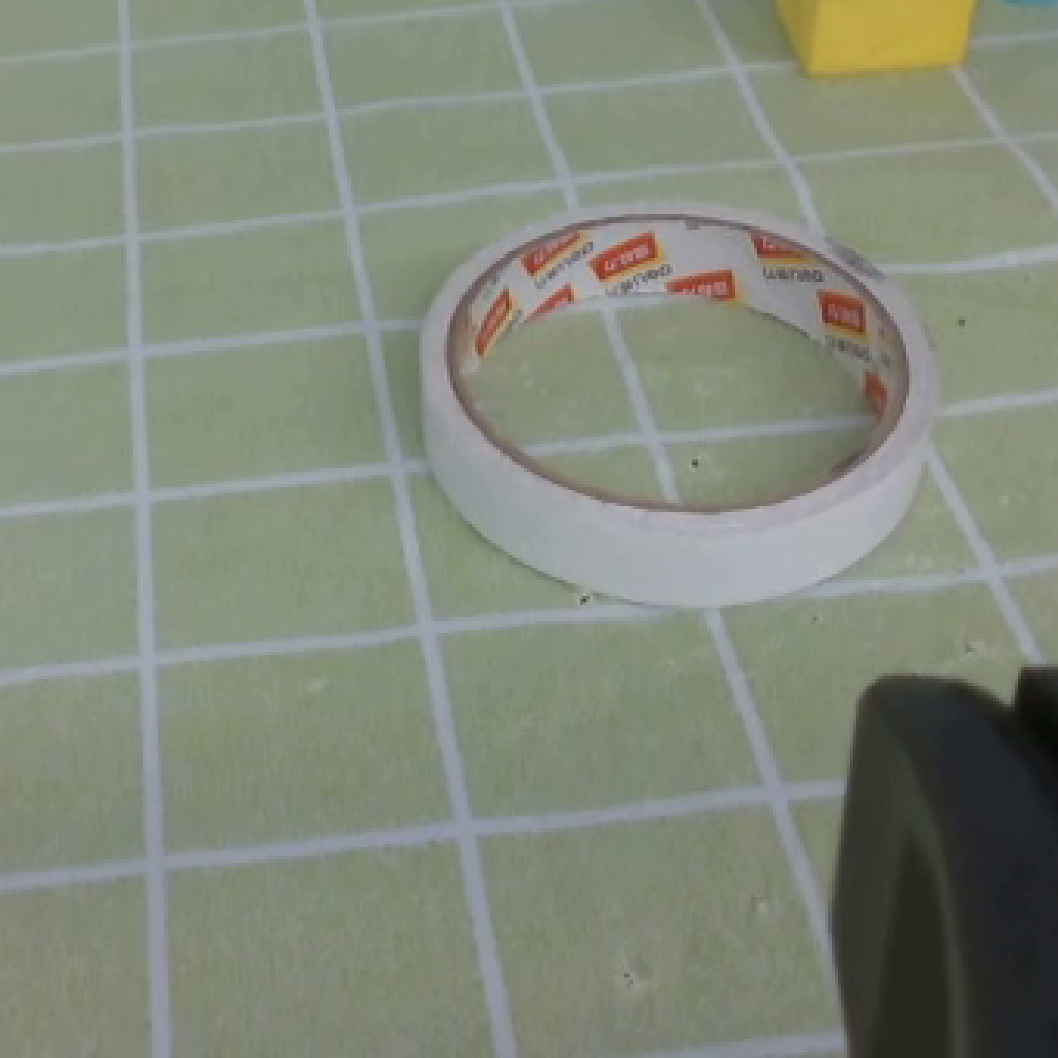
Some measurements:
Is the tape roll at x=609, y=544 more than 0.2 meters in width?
nope

